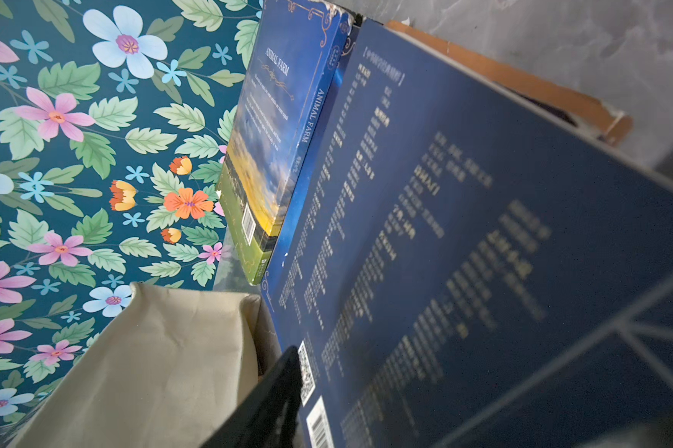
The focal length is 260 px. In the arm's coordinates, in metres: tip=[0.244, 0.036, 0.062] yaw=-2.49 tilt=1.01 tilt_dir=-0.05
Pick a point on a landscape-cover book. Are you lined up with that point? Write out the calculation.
Landscape-cover book: pixel (270, 129)
Where the gripper would land if it went straight down: (390, 354)
Offset right in the image ≈ -0.117 m
Offset up in the image ≈ 0.119 m
Image right, in the arm's axes = (cos(yaw), sin(yaw)) = (cos(-2.49), sin(-2.49)) = (-0.795, -0.606)
Image up, in the arm's axes = (-sin(yaw), cos(yaw)) = (0.606, -0.795)
Move = offset right · image right + offset up · image up = -0.117 · (-0.795, -0.606) + 0.119 · (0.606, -0.795) = (0.165, -0.024) m
Goal = tip + move = (0.244, 0.036) + (0.165, -0.024) = (0.409, 0.012) m
Distance to move = √(0.165² + (-0.024)²) = 0.167 m
Lined up (within 0.02 m)? 0.167 ≥ 0.02, so no
